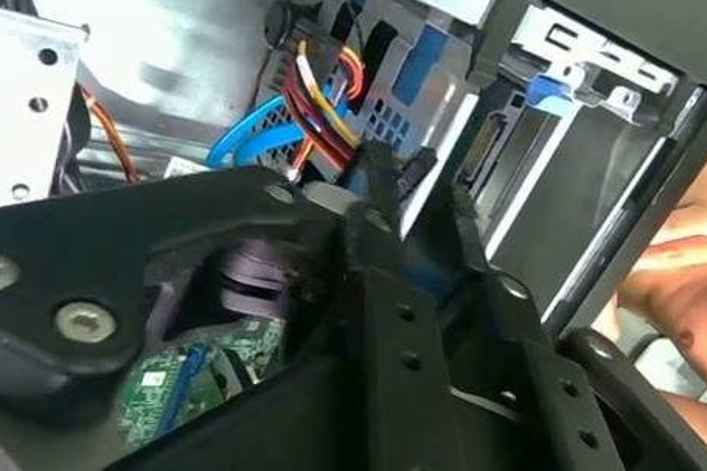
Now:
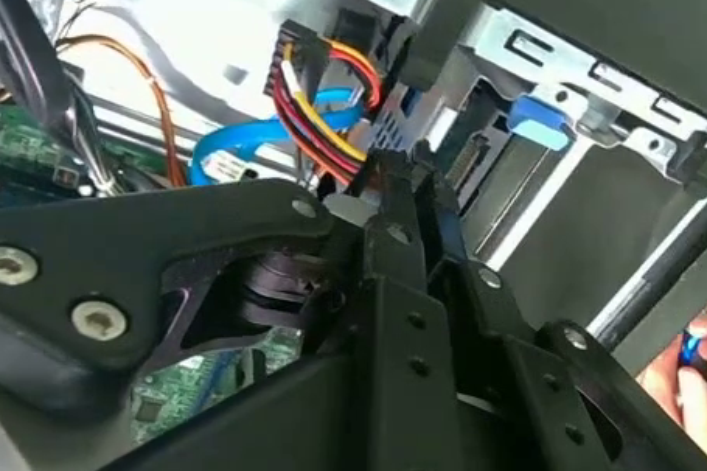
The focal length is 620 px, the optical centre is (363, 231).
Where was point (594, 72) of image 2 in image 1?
[604, 49]
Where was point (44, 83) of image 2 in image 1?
[75, 131]
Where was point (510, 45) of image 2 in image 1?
[548, 37]
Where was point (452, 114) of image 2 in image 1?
[474, 98]
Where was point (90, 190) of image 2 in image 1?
hidden
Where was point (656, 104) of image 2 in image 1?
[641, 68]
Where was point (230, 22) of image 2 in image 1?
[158, 26]
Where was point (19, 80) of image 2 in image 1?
hidden
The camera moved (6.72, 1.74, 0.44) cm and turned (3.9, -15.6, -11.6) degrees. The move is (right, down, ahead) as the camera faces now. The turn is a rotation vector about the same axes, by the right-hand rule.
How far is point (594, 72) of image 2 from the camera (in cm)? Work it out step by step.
In image 1: (604, 49)
Lens distortion: small
With the camera's turn undone = (604, 49) rotated by (-3.9, 15.6, 11.6) degrees = (855, 146)
Parallax in x = 855 - 594 = 261 px
Pixels from centre = 855 - 363 = 492 px
Depth = (focal length * move right - pixels from centre * move ahead) / parallax = (620 * 6.72 - 492 * 0.44) / 261 = (4166.4 - 216.48) / 261 = 3949.92 / 261 = 15.1 cm
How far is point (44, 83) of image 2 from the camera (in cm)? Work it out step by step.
In image 1: (75, 131)
Lens distortion: small
With the camera's turn undone = (75, 131) rotated by (-3.9, 15.6, 11.6) degrees = (281, 145)
Parallax in x = 281 - 44 = 237 px
Pixels from centre = 281 - 363 = -82 px
Depth = (focal length * move right - pixels from centre * move ahead) / parallax = (620 * 6.72 - (-82) * 0.44) / 237 = (4166.4 - (-36.08)) / 237 = 4202.48 / 237 = 17.7 cm
